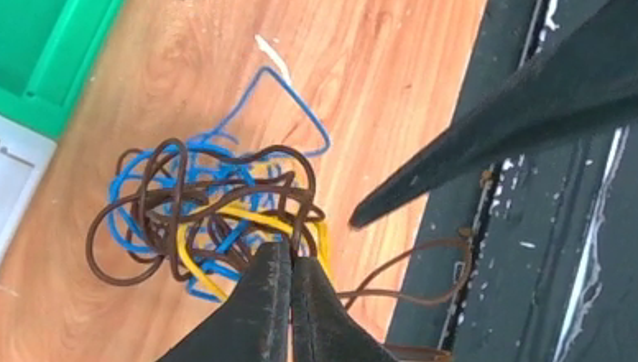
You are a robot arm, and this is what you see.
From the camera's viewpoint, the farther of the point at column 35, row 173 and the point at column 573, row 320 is the point at column 573, row 320.
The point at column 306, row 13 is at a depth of 41.4 cm.
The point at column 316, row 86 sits 41.2 cm from the camera.
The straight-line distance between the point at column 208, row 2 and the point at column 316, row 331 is 33.4 cm.
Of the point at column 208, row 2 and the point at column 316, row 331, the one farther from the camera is the point at column 208, row 2.
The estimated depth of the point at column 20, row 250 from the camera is 37.7 cm.
